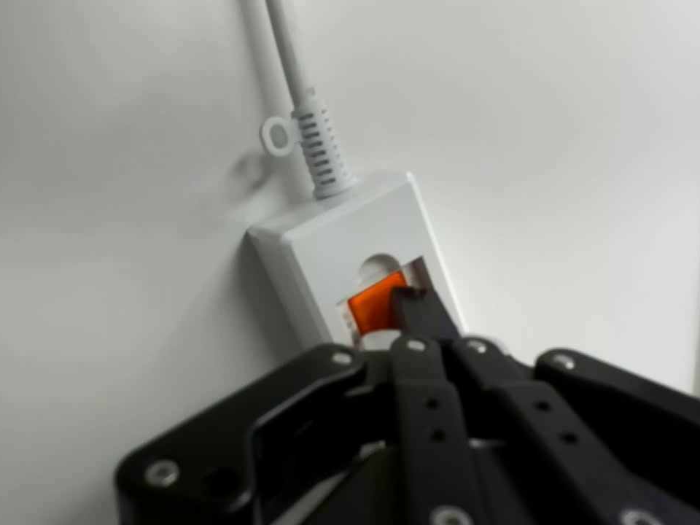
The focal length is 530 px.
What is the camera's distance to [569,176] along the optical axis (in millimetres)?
252

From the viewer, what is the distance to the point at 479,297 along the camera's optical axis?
23.9 centimetres

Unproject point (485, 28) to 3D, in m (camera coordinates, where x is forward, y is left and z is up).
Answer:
(0.220, -0.054, 0.094)

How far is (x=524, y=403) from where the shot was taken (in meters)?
0.100

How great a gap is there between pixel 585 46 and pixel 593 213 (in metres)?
0.076

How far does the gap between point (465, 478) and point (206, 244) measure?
0.129m

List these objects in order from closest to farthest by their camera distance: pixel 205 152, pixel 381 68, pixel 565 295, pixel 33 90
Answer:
1. pixel 33 90
2. pixel 205 152
3. pixel 381 68
4. pixel 565 295

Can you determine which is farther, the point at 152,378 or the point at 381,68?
the point at 381,68

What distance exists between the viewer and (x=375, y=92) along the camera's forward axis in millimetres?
202

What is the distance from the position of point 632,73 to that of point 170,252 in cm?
22.6

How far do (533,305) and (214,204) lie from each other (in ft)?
0.508

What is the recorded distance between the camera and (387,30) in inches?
7.90

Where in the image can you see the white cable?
(288, 51)

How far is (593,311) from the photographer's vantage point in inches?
10.70

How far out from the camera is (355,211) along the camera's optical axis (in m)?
0.165

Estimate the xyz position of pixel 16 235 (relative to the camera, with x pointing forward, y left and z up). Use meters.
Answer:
(0.157, 0.101, 0.008)

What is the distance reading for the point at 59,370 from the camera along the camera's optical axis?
0.168 metres

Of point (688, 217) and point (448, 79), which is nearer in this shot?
point (448, 79)
